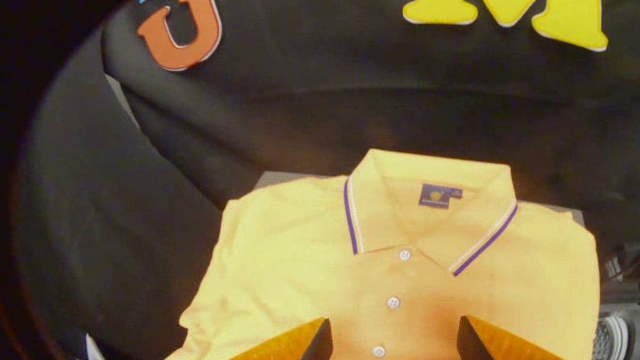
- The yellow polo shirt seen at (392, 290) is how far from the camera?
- 156 millimetres
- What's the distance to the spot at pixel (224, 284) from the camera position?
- 197 millimetres
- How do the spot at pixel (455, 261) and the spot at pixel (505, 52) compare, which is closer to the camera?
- the spot at pixel (455, 261)
